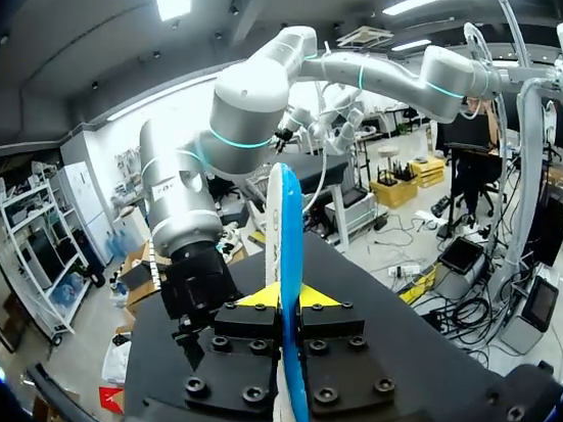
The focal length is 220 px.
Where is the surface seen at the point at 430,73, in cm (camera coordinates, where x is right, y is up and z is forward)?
(32.5, 30.3, 31.7)

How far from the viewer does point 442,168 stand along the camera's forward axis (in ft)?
7.339

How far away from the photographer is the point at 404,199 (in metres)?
2.105

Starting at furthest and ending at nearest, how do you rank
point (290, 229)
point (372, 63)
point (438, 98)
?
point (372, 63), point (438, 98), point (290, 229)

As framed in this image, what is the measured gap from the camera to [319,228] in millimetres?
2025

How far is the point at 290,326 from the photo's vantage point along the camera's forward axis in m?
0.094

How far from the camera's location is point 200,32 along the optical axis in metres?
2.716

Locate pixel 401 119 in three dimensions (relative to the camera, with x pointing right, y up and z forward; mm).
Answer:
(3520, 2720, 5276)

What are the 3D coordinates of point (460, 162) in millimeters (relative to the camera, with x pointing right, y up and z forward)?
(1305, 346, 1153)

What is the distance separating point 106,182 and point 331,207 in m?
4.501

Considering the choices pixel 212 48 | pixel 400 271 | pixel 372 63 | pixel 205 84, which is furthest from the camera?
pixel 205 84

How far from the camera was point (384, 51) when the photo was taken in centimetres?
445.2

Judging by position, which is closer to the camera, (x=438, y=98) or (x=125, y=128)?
(x=438, y=98)

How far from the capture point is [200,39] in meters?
2.983

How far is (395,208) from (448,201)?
0.801m

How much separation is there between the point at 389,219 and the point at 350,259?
2.228ft

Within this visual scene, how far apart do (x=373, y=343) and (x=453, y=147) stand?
142.8 cm

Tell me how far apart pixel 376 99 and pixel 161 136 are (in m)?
6.238

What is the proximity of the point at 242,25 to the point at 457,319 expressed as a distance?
4398mm

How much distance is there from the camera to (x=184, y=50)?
10.175 feet

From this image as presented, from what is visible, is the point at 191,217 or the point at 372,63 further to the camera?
the point at 372,63

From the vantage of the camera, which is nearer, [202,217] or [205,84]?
[202,217]

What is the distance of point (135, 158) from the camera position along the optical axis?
149.11 inches
